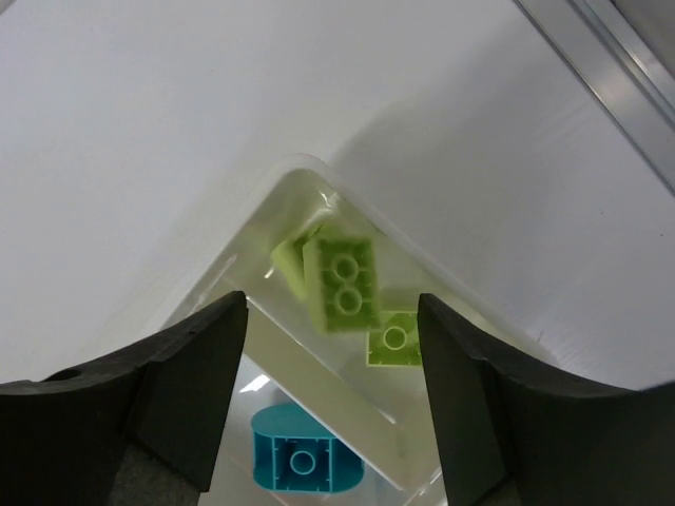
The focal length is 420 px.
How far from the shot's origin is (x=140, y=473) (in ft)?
0.250

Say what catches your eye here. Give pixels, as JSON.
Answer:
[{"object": "blurred lime lego", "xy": [343, 279]}]

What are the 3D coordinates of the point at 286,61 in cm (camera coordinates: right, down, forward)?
(-3.7, -11.6, 25.3)

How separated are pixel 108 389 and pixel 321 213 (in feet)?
0.622

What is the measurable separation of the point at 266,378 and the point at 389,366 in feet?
0.269

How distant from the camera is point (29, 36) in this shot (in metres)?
0.266

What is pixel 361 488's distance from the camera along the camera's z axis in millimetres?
260

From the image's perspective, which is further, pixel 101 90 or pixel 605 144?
pixel 101 90

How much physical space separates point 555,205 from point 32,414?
0.256 metres

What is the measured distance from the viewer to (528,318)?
24.7 cm

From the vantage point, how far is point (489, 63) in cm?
24.2

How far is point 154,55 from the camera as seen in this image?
10.21 inches

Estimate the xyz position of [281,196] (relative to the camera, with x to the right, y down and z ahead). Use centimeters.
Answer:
(-2.8, -2.3, 17.9)

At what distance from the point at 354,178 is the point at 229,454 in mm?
189

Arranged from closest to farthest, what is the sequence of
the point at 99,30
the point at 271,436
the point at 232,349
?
the point at 232,349
the point at 271,436
the point at 99,30

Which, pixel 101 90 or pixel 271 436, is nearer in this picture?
pixel 271 436

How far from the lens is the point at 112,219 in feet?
0.878

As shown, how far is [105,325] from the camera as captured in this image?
0.891 feet
